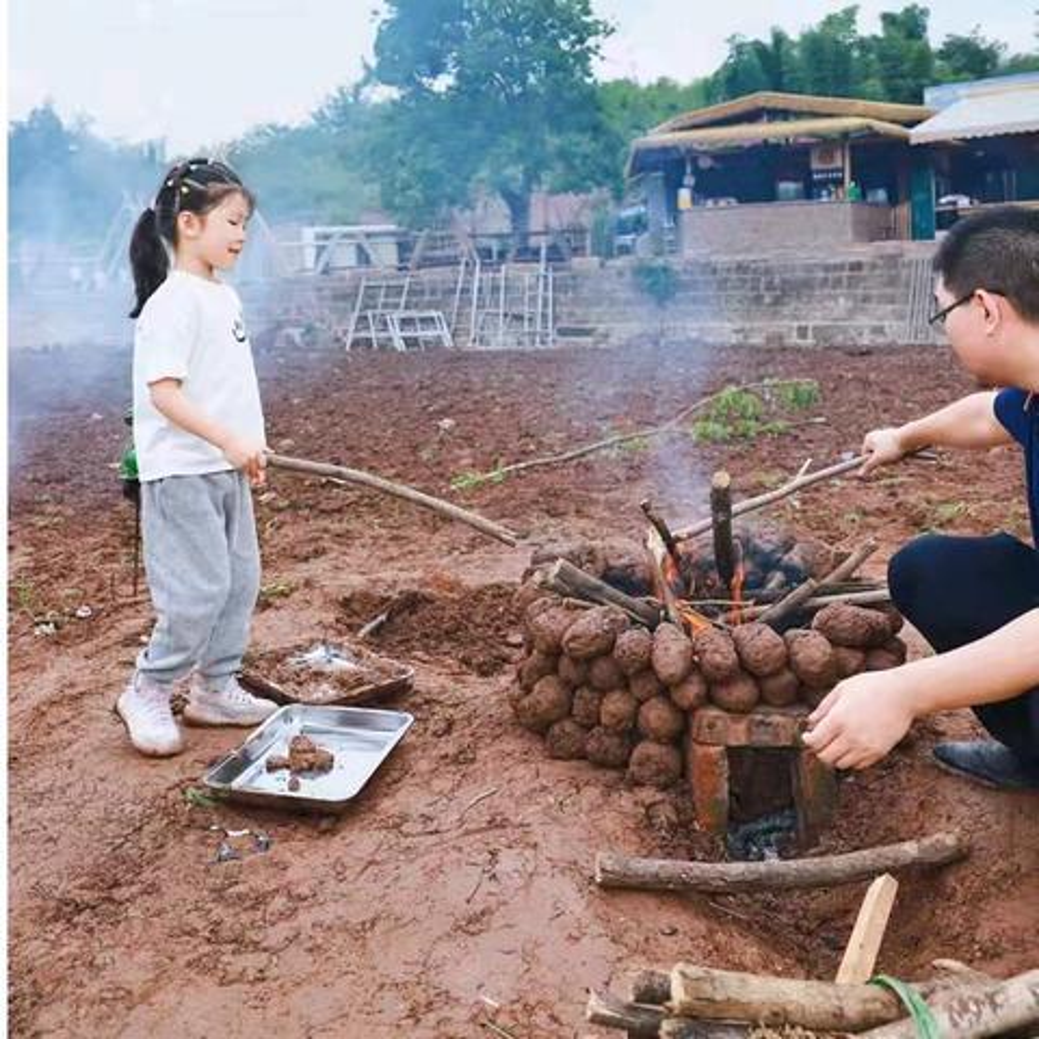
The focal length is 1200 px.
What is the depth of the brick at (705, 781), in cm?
320.1
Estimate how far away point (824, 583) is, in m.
3.426
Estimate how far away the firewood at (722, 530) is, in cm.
355.8
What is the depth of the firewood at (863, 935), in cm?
221.7
